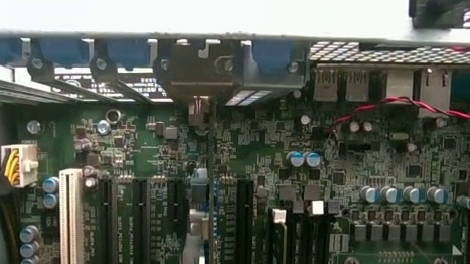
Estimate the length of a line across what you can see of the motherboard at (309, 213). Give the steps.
Actual size ≈ 27.2 cm
Edges: (21, 201), (466, 221)
Size in the image = √((466 − 21)² + (221 − 201)²) = 445 px
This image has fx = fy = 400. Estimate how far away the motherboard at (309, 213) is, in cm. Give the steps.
Depth = focal length × actual size ÷ size in the image = 400 × 27.2 ÷ 445 = 24.4 cm
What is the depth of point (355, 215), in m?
0.241
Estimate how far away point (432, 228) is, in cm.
23.6
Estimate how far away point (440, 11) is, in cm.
8.5
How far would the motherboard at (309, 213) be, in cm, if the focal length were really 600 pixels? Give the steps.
Depth = focal length × actual size ÷ size in the image = 600 × 27.2 ÷ 445 = 36.7 cm
